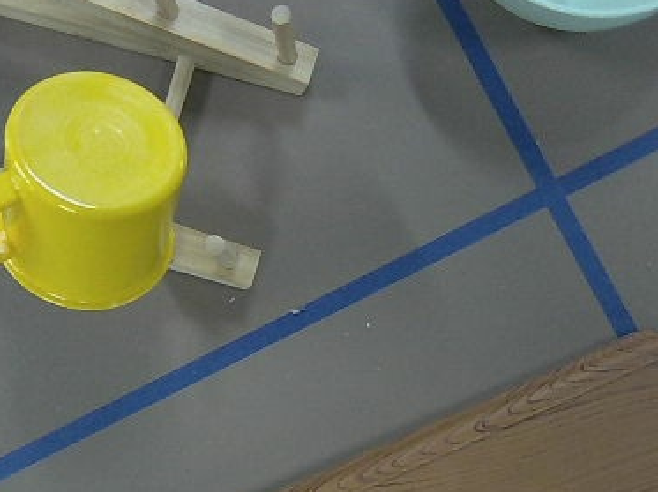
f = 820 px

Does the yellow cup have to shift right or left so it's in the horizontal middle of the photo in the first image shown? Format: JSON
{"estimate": "right"}

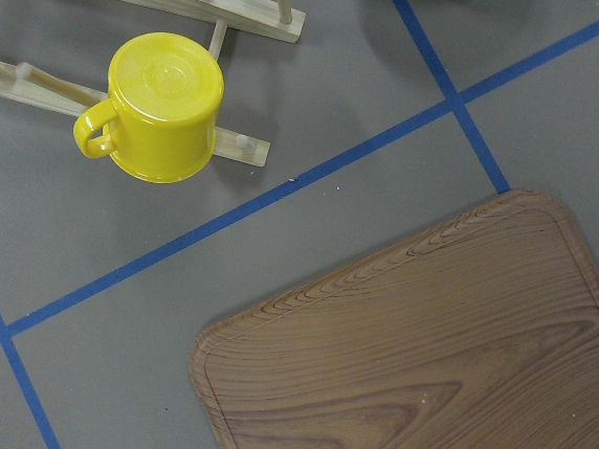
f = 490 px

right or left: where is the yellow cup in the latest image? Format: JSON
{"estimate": "left"}

